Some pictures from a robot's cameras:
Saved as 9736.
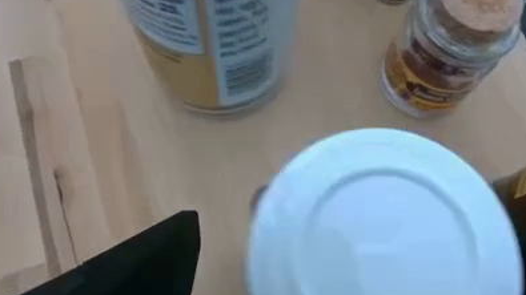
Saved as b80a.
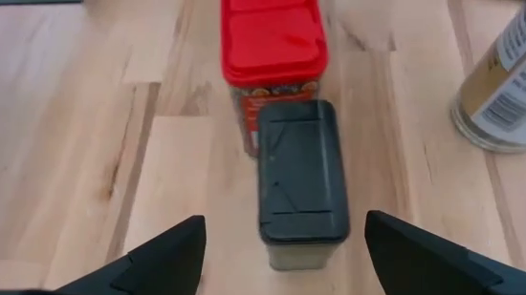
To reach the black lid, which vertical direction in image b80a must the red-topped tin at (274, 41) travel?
down

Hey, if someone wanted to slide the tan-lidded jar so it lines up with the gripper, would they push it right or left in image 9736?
left

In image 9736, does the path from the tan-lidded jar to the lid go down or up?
down

